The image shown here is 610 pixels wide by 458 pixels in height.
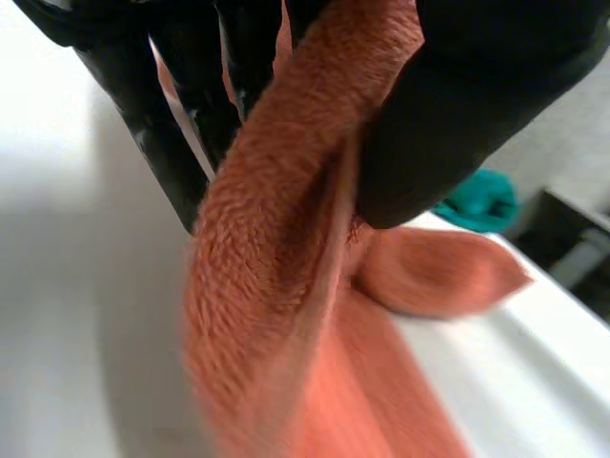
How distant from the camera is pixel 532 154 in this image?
131.2cm

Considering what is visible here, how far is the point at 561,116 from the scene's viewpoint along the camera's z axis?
124.5 centimetres

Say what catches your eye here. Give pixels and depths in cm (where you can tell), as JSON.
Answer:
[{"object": "teal cloth", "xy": [477, 199], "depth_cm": 53.3}, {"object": "towel", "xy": [275, 267]}]

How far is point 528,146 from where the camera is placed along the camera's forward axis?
127.7 cm

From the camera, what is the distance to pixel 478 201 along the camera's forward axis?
1.753ft

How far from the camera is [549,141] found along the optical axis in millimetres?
1306
